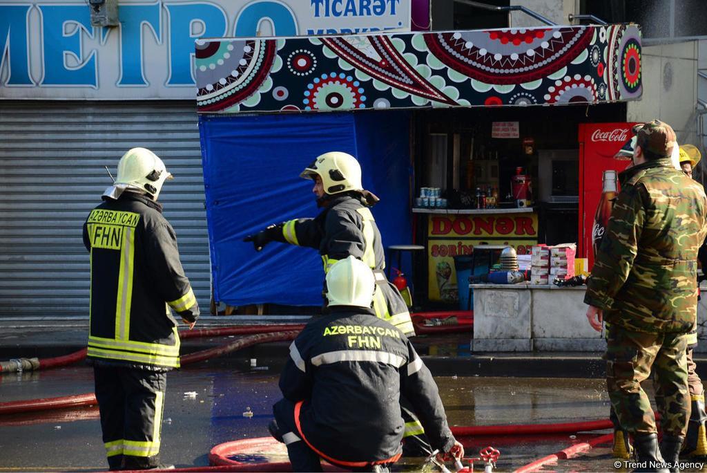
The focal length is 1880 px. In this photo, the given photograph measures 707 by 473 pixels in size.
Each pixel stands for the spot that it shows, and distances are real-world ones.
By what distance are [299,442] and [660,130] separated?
9.80 ft

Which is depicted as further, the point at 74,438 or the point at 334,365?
the point at 74,438

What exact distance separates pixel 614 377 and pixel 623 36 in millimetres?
11960

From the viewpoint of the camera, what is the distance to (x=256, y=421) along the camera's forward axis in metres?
14.1

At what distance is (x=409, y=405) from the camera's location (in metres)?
10.7

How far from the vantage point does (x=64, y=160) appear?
24.8 meters

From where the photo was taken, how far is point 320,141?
882 inches

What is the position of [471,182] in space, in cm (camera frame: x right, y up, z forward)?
(159, 72, 2532)

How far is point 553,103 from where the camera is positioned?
21320 mm

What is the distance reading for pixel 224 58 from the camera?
21902 millimetres

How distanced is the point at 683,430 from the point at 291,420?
2646mm

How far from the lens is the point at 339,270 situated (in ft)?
28.4

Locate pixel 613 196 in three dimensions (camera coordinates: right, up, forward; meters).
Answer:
(2.19, 0.34, 15.88)

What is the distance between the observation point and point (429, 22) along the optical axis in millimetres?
22920

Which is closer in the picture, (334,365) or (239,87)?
(334,365)

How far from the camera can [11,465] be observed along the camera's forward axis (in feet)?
38.8

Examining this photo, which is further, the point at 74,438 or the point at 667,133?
the point at 74,438

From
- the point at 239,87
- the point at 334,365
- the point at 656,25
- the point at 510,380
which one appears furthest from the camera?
the point at 656,25

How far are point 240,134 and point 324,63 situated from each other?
151 centimetres

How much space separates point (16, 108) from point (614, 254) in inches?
633

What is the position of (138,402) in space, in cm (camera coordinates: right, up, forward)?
(-115, -89, 1011)

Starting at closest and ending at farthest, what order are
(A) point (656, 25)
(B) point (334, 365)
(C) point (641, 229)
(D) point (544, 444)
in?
(B) point (334, 365), (C) point (641, 229), (D) point (544, 444), (A) point (656, 25)

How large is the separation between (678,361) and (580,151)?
13.2m
